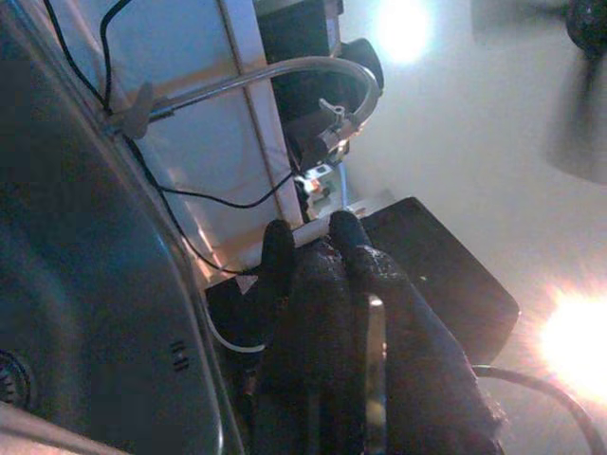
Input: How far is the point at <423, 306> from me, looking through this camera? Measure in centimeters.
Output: Looks like 7.0 cm.
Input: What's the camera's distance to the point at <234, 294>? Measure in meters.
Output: About 0.634 m from the camera.
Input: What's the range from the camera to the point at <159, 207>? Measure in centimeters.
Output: 58.8 cm, roughly.
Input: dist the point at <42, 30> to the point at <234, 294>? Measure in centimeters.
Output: Just about 42.5 cm.
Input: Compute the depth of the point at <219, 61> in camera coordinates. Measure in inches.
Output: Maybe 19.9 in.
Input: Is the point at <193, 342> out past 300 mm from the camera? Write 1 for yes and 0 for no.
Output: 1
